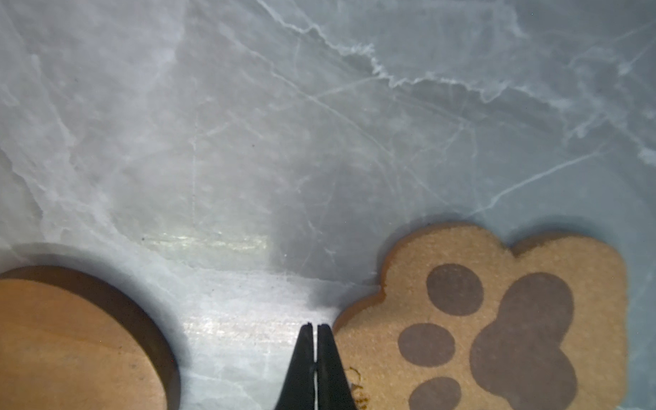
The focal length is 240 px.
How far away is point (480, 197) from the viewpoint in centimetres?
9.8

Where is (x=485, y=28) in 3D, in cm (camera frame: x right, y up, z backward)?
(5.5, 5.8, -8.5)

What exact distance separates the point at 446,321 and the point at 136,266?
134 millimetres

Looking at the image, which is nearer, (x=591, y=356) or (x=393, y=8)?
(x=393, y=8)

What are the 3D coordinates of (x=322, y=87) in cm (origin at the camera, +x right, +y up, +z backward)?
(-0.2, 4.1, -8.8)

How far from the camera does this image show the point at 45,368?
0.104 meters

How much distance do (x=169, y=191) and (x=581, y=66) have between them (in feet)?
0.525

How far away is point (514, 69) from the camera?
88mm

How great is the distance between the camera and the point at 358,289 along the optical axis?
10.5 cm

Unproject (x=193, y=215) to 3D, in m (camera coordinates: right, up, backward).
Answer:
(-0.056, -0.004, -0.098)

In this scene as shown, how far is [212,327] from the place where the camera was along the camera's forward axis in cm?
10.8

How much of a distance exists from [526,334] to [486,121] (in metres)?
0.084

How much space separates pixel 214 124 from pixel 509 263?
0.413 feet

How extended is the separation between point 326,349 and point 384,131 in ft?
0.244

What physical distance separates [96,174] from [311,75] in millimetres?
95

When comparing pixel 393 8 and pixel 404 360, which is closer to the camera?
pixel 393 8

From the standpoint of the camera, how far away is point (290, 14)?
8.3 cm

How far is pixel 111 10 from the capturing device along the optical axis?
0.269 ft

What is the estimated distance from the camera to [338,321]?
4.13 inches

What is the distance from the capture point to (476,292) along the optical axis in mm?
100
